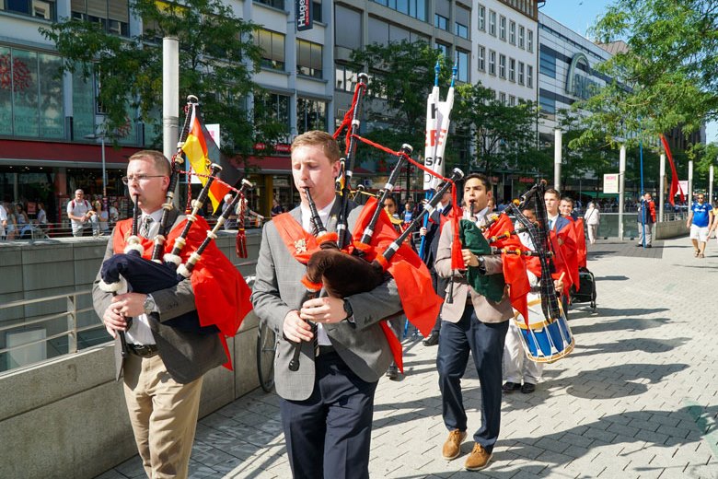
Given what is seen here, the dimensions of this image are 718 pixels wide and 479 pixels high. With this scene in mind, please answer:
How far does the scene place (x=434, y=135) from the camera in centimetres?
964

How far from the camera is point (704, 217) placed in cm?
1972

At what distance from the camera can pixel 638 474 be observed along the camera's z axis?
4.32 meters

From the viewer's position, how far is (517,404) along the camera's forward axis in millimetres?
5887

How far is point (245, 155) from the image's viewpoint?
19328 millimetres

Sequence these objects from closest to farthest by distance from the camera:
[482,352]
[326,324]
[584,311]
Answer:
[326,324]
[482,352]
[584,311]

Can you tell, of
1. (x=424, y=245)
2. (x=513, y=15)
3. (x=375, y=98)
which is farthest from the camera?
(x=513, y=15)

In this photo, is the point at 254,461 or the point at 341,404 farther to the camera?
the point at 254,461

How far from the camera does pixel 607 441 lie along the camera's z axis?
16.1ft

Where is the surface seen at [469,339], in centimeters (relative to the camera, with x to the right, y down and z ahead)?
(80, 73, 455)

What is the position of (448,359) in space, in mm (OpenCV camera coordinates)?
(653, 874, 4527)

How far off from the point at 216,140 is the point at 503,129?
33.2m

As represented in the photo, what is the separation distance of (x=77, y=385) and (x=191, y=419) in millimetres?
1260

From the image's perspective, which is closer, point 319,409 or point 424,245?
point 319,409

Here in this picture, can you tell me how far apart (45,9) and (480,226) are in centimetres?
2346

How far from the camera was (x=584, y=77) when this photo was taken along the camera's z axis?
7125 cm

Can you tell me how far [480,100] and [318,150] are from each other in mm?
36948

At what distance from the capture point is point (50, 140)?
76.2 ft

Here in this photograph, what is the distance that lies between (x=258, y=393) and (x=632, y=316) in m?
6.81

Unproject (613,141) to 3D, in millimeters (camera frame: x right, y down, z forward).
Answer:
(7002, -2697, 17109)

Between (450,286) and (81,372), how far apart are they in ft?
8.67

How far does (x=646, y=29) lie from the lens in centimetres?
1417

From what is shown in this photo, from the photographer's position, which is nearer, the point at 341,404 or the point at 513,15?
the point at 341,404
